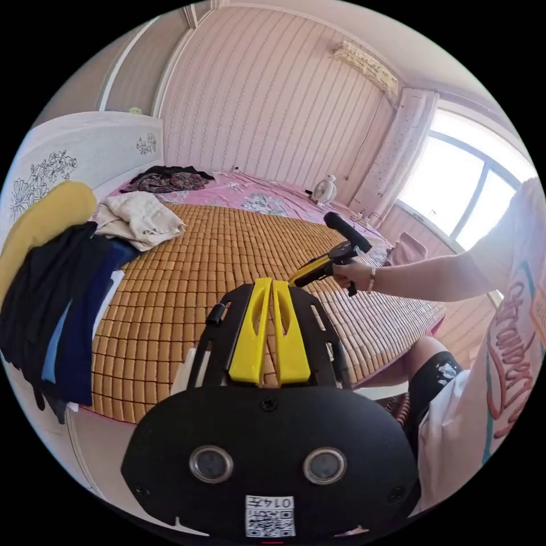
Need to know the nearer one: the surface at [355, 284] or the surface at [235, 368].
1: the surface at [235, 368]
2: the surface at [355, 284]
1
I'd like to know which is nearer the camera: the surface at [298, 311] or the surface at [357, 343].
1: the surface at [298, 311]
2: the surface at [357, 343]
1
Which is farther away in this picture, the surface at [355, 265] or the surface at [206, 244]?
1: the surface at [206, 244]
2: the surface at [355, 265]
1
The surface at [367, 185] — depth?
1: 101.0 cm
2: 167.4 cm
2
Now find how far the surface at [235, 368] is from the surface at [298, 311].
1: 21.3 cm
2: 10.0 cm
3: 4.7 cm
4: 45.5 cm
3
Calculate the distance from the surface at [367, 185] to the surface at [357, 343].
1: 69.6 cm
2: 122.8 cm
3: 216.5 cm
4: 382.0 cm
3
